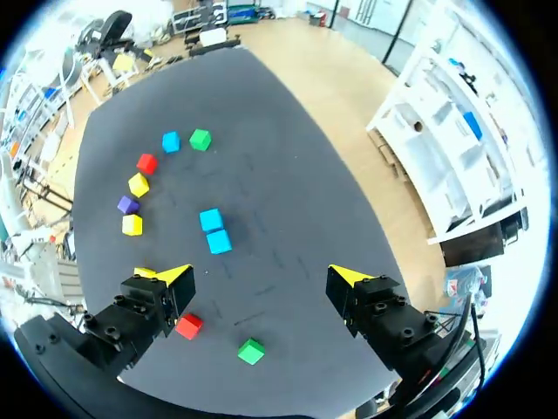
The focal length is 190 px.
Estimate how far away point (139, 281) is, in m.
0.066
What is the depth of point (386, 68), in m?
1.906
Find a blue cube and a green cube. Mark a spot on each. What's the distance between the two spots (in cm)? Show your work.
Blue cube: pixel (218, 240), depth: about 27.2 cm
Green cube: pixel (200, 140), depth: about 33.4 cm
Gap in the image plane: about 19.1 cm
Depth gap = 33.4 - 27.2 = 6.2 cm
Distance = sqrt(gap in the image plane^2 + depth gap^2) = sqrt(19.1^2 + 6.2^2) = 20.1 cm
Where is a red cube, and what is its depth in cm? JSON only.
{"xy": [148, 161], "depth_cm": 31.2}
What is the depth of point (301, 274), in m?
0.290
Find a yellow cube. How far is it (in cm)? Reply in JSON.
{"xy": [138, 183], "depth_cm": 29.5}
